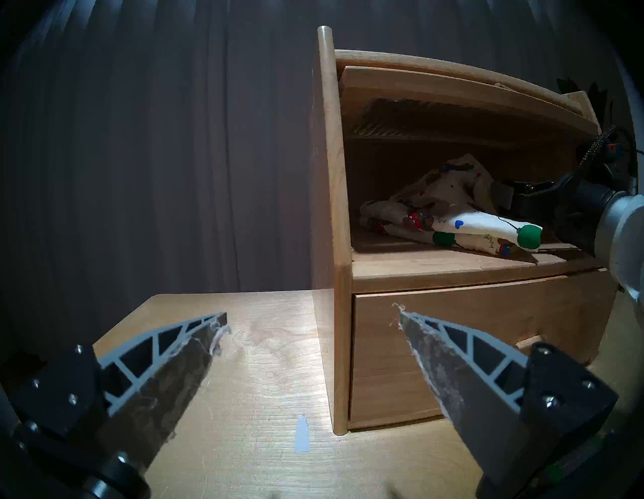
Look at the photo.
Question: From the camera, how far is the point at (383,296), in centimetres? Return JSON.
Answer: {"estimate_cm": 18.9}

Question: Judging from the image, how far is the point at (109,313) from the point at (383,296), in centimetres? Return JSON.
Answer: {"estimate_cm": 147.6}

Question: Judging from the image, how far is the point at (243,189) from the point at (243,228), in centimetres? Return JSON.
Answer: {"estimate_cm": 17.0}

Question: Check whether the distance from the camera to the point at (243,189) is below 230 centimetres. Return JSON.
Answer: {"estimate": true}

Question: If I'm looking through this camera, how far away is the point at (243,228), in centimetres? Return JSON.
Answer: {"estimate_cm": 107.1}

